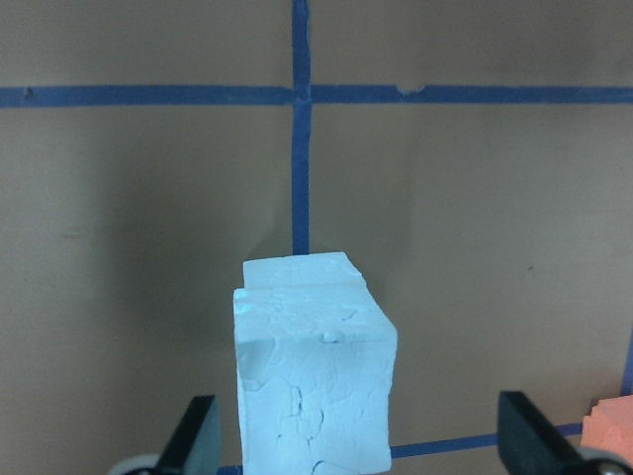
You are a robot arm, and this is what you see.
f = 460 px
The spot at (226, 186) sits 10.1 in from the camera.
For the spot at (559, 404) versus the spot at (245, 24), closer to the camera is the spot at (245, 24).
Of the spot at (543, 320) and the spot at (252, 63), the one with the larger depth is the spot at (543, 320).
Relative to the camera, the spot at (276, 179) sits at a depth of 10.2 in.
